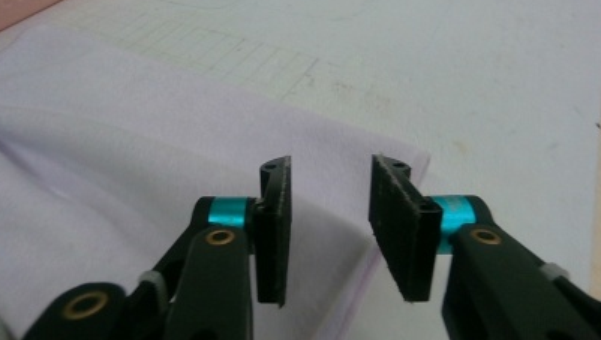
How far into the scene is point (x=231, y=54), counting from the camera?
28.6 centimetres

Find the distance between point (x=310, y=268) and the camera.
15.7 centimetres

Point (x=462, y=156) vs point (x=325, y=271): is the first one farther from the camera? True or false?
true

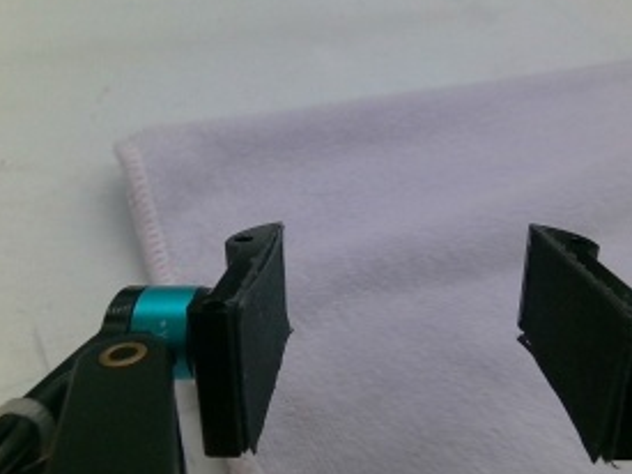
How far into the scene is point (x=527, y=111), counting from the camera?
24.6 centimetres

Find the distance between the lavender towel @ (x=467, y=217) and the camera.
18.8 centimetres

Point (x=214, y=279) vs point (x=272, y=10): is the first one farther from the camera? True or false?
false

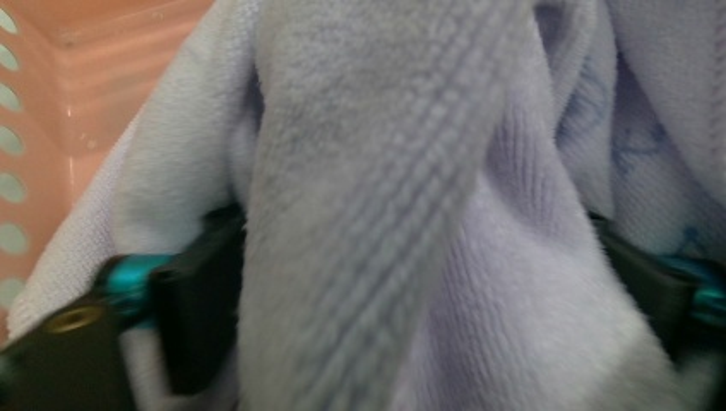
How far into the scene is the pale lilac towel @ (x=386, y=214), counting from the camera?
5.4 centimetres

Find the distance between point (x=154, y=225) and the camera.
8.5 centimetres

Point (x=658, y=172) vs point (x=514, y=103): is the first one farther from the camera? True or false?
true

